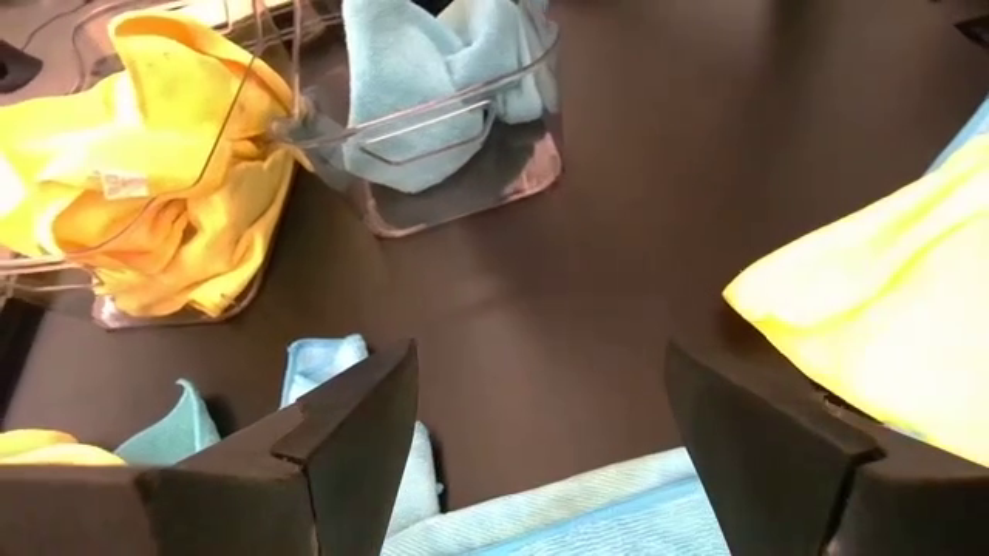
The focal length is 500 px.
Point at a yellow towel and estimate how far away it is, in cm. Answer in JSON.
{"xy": [146, 190], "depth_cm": 28.2}
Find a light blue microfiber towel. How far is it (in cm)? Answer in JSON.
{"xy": [183, 433], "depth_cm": 29.7}
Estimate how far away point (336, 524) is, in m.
0.068
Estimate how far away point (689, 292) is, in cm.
28.5
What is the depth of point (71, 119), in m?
0.358
